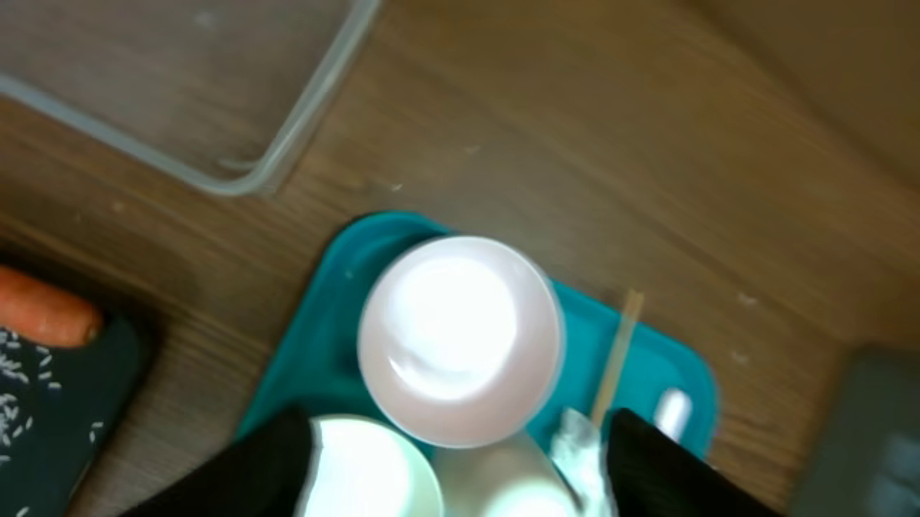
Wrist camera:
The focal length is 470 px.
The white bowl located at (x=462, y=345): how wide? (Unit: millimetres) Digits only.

118

